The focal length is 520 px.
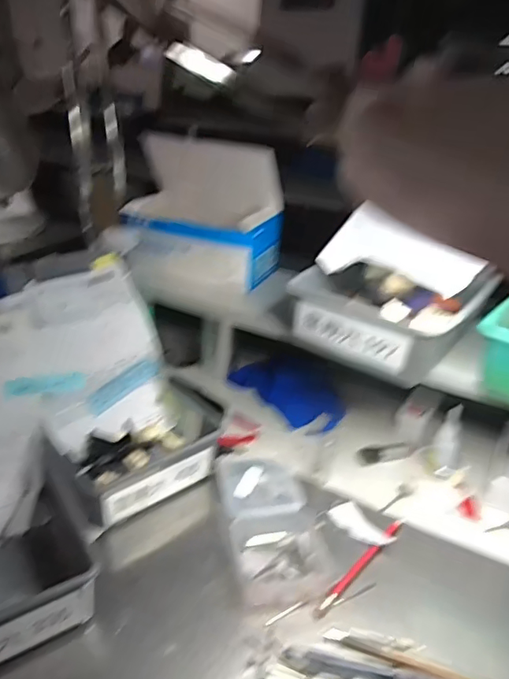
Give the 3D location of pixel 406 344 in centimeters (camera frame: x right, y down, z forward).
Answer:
(13.3, 0.5, 46.5)

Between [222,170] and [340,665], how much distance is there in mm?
577

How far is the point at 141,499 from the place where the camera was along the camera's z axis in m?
0.499

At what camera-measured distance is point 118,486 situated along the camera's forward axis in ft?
1.547

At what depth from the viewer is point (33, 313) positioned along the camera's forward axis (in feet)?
1.745

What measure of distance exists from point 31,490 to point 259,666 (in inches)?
10.31

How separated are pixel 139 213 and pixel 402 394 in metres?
0.426

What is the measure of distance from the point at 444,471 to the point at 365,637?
203mm

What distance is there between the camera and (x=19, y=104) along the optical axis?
79.9 centimetres

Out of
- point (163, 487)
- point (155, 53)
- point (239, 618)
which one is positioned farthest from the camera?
point (155, 53)

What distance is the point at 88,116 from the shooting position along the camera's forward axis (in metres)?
0.638

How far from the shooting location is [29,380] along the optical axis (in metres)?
0.479

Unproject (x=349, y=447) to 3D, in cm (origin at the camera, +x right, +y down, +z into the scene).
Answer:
(11.1, 12.7, 61.1)

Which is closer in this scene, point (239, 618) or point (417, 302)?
point (239, 618)

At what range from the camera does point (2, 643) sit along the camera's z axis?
1.167 feet

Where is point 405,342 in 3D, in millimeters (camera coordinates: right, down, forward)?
(133, 3, 466)

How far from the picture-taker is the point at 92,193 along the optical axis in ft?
2.235

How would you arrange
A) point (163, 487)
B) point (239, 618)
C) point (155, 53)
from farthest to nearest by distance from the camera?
1. point (155, 53)
2. point (163, 487)
3. point (239, 618)

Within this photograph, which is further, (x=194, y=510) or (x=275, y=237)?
(x=275, y=237)

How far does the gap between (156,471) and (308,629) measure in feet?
0.632

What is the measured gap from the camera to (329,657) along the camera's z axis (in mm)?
381

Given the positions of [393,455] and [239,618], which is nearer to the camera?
[239,618]

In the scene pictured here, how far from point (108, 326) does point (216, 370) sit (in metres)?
0.197
